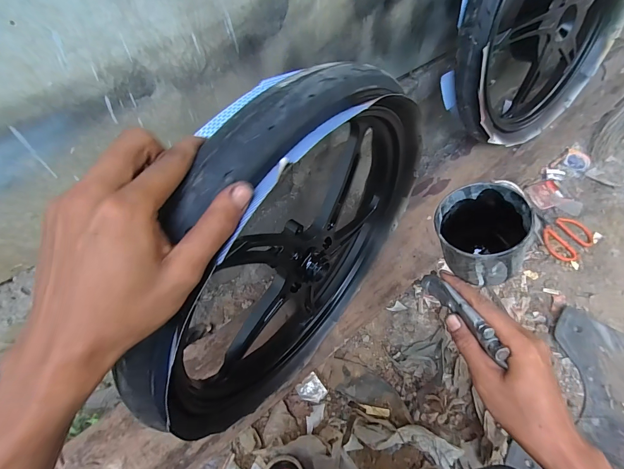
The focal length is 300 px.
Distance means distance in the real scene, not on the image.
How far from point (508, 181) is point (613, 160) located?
1.256 ft

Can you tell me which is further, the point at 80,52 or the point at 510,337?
the point at 80,52

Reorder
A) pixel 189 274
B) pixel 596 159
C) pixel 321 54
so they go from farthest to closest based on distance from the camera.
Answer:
1. pixel 596 159
2. pixel 321 54
3. pixel 189 274

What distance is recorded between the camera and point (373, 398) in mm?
624

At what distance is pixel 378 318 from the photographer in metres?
0.694

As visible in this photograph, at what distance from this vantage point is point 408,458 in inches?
22.67

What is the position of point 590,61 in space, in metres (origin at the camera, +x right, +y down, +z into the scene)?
(0.728, -0.451, 0.793)

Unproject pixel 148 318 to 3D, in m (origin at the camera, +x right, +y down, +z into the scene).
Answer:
(-0.095, 0.049, 0.176)

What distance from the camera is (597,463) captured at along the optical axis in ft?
0.847

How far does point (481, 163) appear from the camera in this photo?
82.1 cm

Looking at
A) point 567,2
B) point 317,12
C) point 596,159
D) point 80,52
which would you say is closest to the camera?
point 80,52

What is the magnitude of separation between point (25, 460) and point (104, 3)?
15.52 inches

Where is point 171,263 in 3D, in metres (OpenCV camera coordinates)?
(-0.082, 0.017, 0.176)

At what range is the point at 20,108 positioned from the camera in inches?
12.89

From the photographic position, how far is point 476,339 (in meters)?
0.306

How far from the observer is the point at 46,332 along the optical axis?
16.2 centimetres

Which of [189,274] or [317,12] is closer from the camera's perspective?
[189,274]

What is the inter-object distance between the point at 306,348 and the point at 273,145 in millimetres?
465

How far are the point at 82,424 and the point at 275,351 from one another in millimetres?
411

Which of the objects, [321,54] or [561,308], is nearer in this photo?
[321,54]

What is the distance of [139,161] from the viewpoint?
185 millimetres

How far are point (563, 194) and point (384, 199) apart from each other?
0.618 meters

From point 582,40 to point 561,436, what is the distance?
95.6 centimetres
